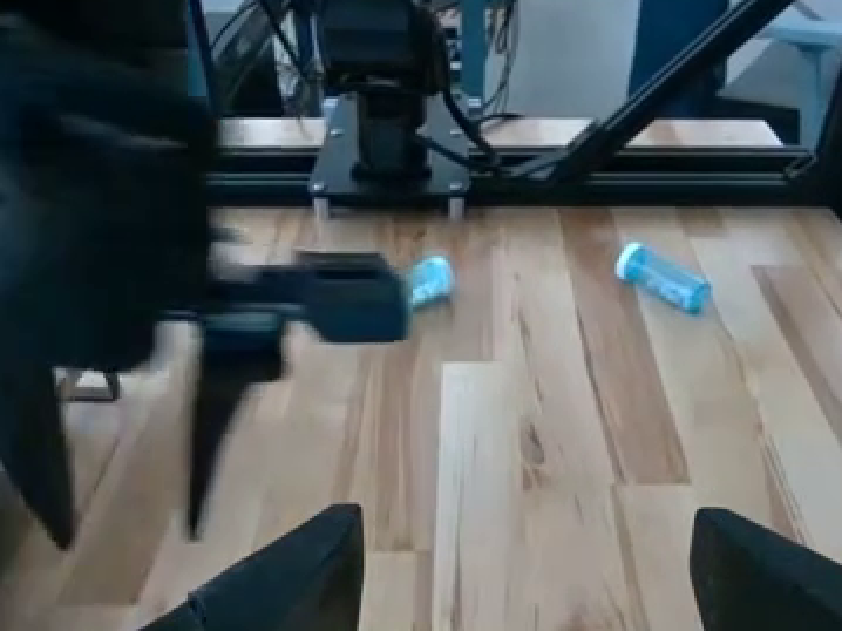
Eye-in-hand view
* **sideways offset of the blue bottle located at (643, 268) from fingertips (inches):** right by 4.1
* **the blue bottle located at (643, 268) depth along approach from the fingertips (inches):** 16.7
